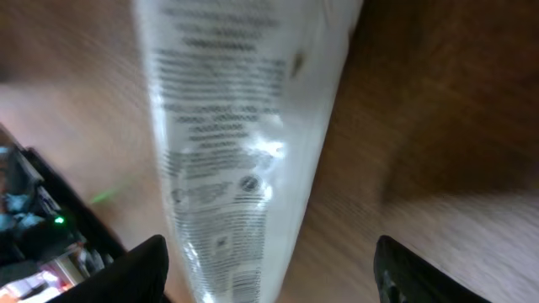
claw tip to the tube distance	2 inches
